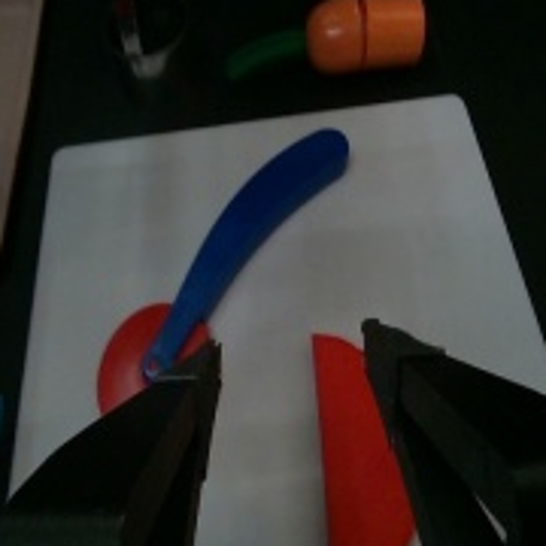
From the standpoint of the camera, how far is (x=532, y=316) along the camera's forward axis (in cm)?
25.7

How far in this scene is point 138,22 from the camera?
0.291 meters

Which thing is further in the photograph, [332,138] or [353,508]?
[332,138]

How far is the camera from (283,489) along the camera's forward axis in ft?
0.742

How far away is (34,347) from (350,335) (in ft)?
0.564

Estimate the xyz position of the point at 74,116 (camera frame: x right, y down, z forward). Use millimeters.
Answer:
(-136, -80, 328)

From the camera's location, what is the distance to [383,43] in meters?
0.314

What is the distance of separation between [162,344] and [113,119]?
14.5cm

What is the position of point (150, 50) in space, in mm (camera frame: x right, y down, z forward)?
(-79, -108, 308)

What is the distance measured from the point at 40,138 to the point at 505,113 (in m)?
0.312

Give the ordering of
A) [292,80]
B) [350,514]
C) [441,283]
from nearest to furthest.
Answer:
1. [350,514]
2. [441,283]
3. [292,80]

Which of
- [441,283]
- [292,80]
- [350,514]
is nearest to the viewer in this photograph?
[350,514]

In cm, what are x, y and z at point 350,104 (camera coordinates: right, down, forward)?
(5.3, -8.6, 32.3)

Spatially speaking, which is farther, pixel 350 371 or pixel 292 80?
pixel 292 80

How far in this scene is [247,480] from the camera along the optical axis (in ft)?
0.749

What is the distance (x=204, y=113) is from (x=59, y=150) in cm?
9.7

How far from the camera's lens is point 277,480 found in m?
0.228

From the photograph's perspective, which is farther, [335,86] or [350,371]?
[335,86]

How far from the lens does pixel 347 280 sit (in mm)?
270

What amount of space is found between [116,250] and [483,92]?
25.5 cm

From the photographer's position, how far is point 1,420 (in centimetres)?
24.6

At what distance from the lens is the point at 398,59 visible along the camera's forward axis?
32.1 centimetres

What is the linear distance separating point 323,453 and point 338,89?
192mm
